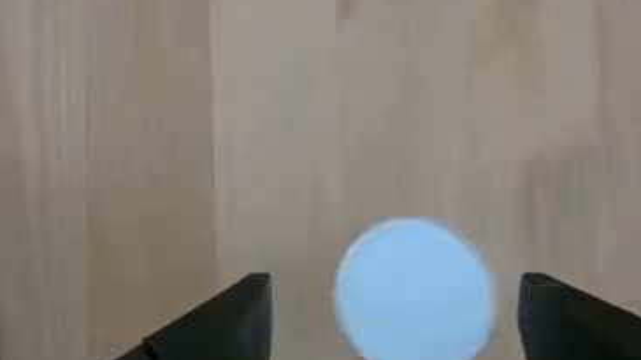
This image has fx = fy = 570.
### With depth held fixed, what translation aligns the gripper with the small white cylindrical pill bottle near (415, 297), in cm? No need to be exact.
right 1; down 1

